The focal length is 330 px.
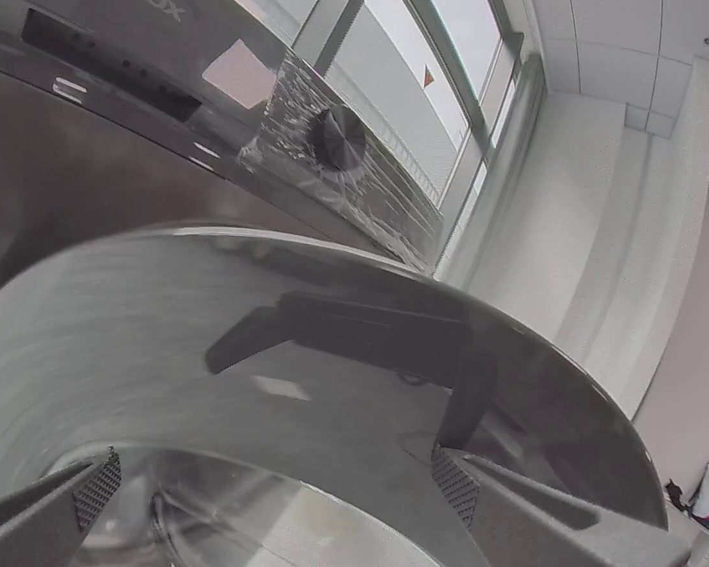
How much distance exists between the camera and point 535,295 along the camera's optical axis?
237.1 centimetres

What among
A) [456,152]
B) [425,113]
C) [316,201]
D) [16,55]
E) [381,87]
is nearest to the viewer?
[16,55]

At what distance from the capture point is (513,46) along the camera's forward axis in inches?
84.11

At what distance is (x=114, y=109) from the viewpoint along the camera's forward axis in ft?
0.488

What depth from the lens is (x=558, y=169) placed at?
2.411 meters

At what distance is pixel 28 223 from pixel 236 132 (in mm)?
150

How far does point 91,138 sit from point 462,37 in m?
2.255

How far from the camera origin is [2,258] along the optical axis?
0.415ft

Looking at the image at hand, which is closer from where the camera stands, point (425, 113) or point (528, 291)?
point (425, 113)

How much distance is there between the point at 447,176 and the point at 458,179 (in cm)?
8.1

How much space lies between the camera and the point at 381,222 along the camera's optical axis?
37.8cm

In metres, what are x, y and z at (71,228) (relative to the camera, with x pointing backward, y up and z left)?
(-0.155, 0.035, 0.170)

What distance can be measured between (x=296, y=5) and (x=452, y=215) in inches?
63.88

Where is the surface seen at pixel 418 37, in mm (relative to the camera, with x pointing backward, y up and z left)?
(-1463, 1205, -377)

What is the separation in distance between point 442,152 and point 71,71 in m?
2.159

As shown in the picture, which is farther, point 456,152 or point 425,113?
point 456,152

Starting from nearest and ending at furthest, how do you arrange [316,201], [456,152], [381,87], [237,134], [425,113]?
[237,134]
[316,201]
[381,87]
[425,113]
[456,152]

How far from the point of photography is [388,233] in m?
0.396

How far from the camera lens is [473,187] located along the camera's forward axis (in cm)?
231.9

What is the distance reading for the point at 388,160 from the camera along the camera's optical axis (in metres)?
0.366

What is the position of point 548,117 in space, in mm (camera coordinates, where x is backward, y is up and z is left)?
(-2486, 1324, -1649)

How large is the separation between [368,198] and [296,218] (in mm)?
95

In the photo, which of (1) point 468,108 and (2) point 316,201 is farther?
(1) point 468,108
